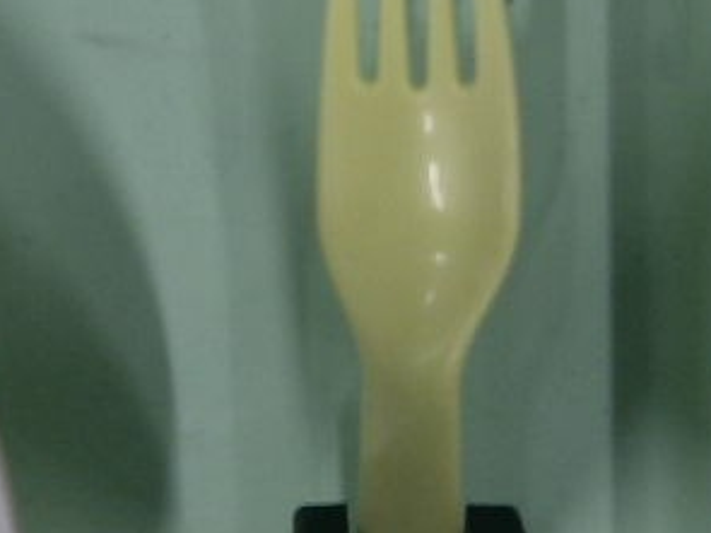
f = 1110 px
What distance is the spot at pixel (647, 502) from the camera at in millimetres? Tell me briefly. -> That's 168 mm.
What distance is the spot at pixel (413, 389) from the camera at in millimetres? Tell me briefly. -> Approximately 151 mm.
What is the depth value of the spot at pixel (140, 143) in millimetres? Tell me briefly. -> 154 mm or so.
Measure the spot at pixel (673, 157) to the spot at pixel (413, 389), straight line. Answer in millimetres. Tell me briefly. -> It comes to 48 mm.
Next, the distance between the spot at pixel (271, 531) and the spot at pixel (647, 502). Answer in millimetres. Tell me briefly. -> roughly 56 mm
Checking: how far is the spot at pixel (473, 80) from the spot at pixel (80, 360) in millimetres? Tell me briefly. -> Estimated: 69 mm.
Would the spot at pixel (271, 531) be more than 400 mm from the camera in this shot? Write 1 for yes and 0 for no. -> 0
